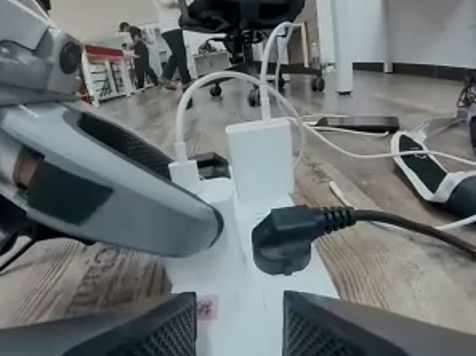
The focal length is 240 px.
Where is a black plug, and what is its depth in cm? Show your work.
Location: (281, 242)
Edges: (302, 206), (302, 268)
Apparent size = 268 - 206 = 62 px
Actual size: about 3.5 cm
Depth = focal length * actual size / apparent size = 240 * 3.5 / 62 = 13.5 cm
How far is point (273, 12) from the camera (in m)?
0.837
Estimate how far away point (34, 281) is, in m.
0.177
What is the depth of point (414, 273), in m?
0.141
